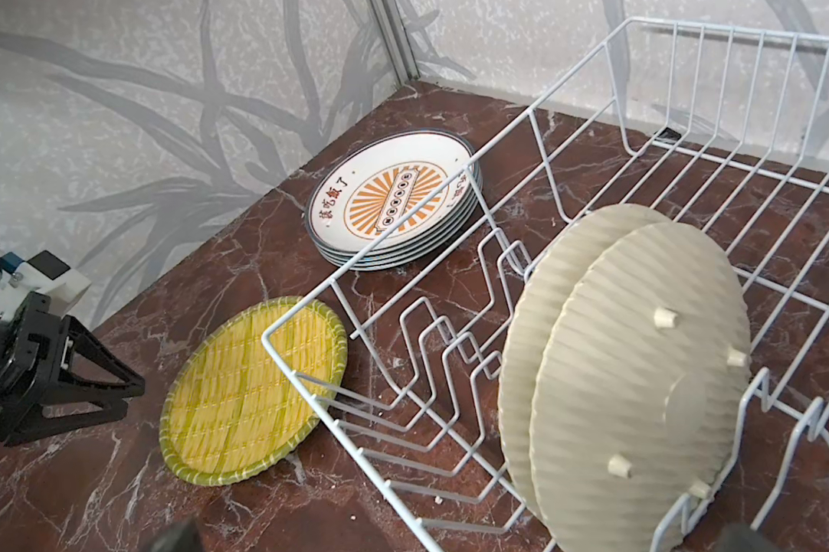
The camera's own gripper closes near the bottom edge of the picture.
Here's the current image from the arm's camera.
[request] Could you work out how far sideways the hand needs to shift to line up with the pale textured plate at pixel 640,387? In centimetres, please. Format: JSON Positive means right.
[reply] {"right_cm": 8.9}
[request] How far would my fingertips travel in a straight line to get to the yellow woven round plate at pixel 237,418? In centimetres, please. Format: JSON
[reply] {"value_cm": 41.9}
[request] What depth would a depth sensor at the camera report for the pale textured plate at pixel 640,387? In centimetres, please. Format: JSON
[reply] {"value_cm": 24.8}
